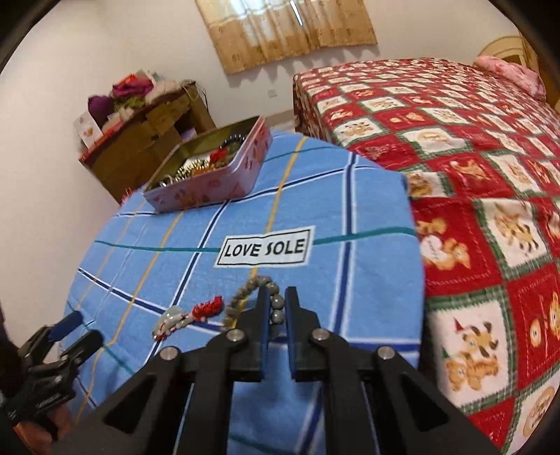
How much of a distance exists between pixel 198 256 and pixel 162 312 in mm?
72

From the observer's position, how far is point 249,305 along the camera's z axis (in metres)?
0.150

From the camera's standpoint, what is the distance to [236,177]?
0.240m

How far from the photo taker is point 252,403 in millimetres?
102

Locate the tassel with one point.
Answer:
(208, 308)

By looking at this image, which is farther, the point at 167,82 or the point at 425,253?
the point at 167,82

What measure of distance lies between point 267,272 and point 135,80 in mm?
1986

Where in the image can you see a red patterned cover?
[472,157]

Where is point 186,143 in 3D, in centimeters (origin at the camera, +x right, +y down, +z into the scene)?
(-17.5, -19.2, 37.6)

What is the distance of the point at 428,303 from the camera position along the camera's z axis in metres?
0.122

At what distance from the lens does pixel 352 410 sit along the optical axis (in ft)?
0.136

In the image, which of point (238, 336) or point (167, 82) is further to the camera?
point (167, 82)

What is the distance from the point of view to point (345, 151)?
0.233 metres

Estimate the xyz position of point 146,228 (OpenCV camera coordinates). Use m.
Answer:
(-0.212, -0.018, 0.312)

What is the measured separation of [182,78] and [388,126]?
2.162m

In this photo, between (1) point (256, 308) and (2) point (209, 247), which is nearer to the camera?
(1) point (256, 308)

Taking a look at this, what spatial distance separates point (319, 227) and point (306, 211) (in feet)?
0.079

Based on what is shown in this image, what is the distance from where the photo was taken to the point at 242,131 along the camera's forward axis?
1.098 feet

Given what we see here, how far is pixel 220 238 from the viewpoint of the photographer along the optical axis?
0.737ft
